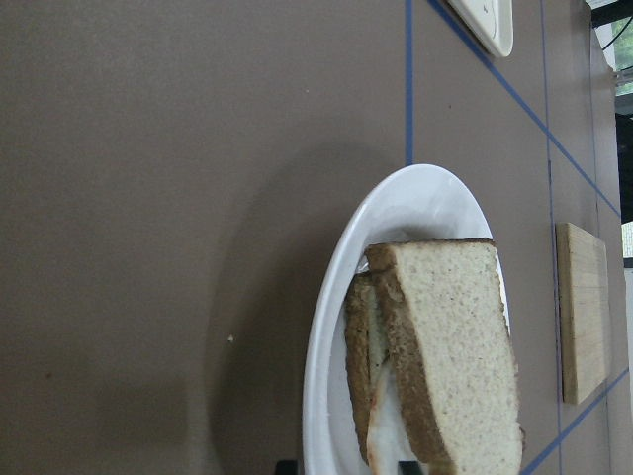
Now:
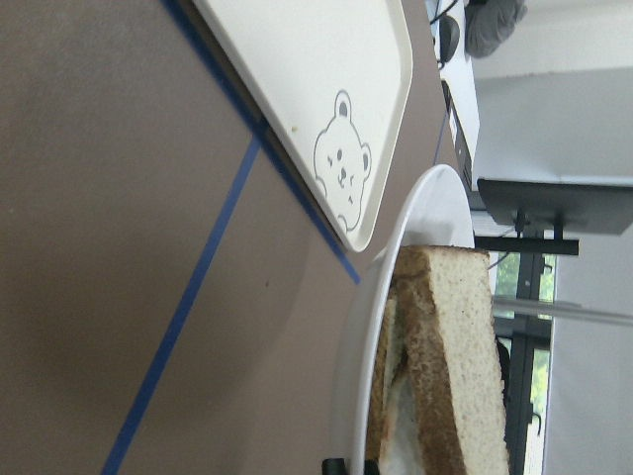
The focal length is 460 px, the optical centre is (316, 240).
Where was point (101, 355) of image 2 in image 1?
hidden
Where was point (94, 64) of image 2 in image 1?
out of view
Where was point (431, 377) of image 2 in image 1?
moved
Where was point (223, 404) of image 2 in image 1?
hidden
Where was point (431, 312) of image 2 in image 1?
moved
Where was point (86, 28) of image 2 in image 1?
out of view
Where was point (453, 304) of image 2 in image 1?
moved
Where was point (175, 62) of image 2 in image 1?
out of view
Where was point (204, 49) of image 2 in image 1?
out of view
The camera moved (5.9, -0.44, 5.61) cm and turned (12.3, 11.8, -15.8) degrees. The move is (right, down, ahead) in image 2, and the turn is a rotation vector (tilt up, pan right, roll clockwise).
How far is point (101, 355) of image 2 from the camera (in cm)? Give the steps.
In image 1: hidden, so can't triangulate
Estimated depth: about 19.5 cm
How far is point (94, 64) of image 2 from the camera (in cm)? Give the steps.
In image 1: out of view, so can't triangulate
Estimated depth: about 18.5 cm
